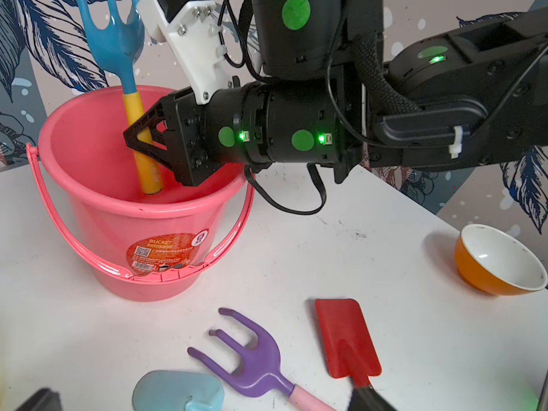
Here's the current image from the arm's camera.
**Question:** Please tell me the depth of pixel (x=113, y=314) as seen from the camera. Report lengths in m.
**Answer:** About 0.334 m.

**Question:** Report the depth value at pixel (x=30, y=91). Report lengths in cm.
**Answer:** About 45.6 cm.

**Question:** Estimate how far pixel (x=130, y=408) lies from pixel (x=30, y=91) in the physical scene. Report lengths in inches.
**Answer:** About 19.3 in.

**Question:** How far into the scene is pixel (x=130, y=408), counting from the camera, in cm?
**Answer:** About 27.8 cm.

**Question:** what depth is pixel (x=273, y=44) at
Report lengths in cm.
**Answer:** About 19.3 cm.

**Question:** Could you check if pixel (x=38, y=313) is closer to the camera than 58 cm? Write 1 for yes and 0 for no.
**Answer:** 1

